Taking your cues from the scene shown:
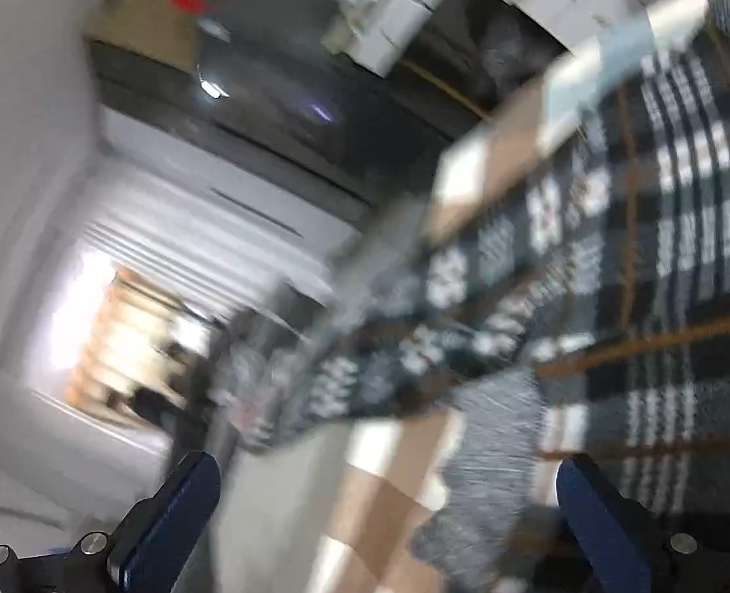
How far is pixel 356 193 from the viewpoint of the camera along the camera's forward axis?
2.30 meters

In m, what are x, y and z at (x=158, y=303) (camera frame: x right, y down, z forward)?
(-1.862, 0.026, 3.317)

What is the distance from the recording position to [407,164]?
6.078 feet

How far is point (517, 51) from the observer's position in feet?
3.74

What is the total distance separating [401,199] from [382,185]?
0.13 metres

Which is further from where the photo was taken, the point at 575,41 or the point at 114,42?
the point at 114,42

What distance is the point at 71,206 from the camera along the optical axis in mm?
2632

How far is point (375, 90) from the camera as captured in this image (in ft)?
4.94

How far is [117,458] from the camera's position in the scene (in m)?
2.44

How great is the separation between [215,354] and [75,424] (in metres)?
1.74

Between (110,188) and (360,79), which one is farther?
(110,188)

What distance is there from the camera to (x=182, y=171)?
2692 millimetres

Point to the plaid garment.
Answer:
(706,303)

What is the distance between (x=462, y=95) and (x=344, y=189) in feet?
3.32

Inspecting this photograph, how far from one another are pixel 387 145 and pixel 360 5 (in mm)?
726

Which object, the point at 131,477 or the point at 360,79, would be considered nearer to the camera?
the point at 360,79

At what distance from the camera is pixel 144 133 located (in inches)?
94.63

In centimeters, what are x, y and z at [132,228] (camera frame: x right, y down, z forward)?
(-182.4, -57.0, 278.6)
